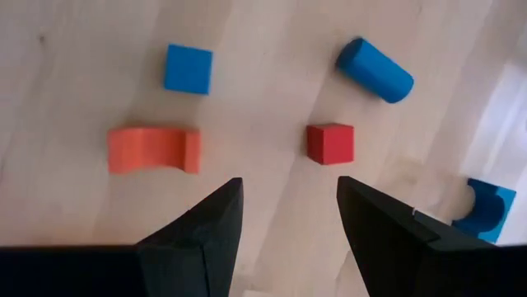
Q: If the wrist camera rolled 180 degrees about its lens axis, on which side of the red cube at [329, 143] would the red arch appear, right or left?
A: right
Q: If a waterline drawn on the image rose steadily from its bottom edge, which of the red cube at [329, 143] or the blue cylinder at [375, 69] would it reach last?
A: the blue cylinder
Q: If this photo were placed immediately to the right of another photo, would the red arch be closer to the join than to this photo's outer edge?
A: yes
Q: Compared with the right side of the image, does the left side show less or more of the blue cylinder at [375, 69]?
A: less
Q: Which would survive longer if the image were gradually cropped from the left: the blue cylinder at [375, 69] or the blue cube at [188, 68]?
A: the blue cylinder
